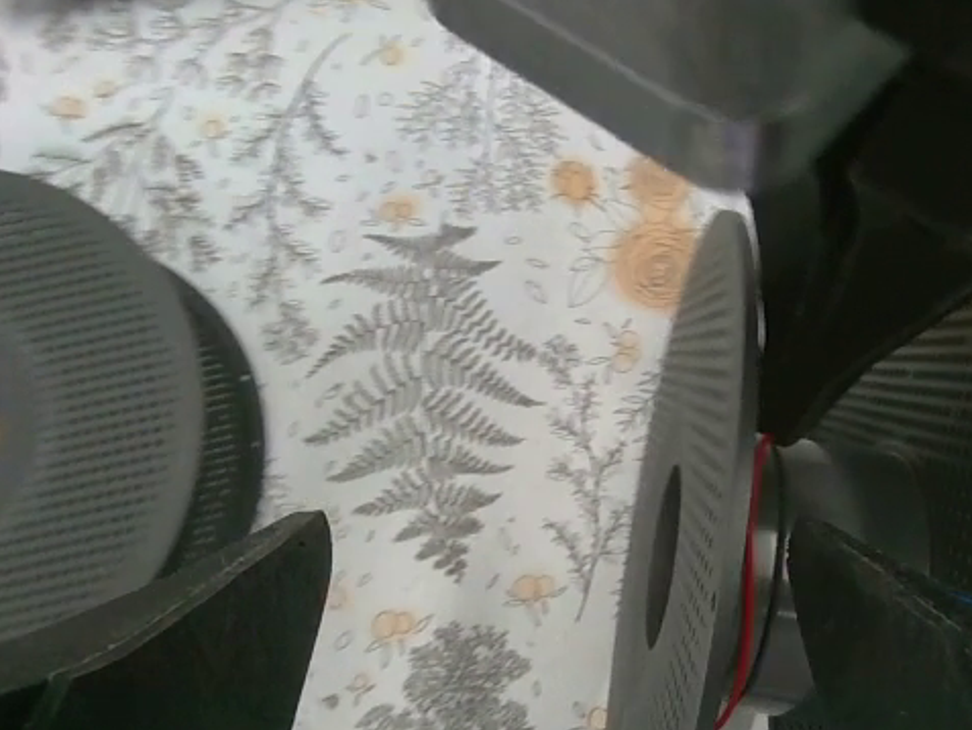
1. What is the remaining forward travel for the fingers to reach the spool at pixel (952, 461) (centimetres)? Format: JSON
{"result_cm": 4.2}
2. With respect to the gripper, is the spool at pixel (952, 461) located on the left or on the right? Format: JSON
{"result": "right"}
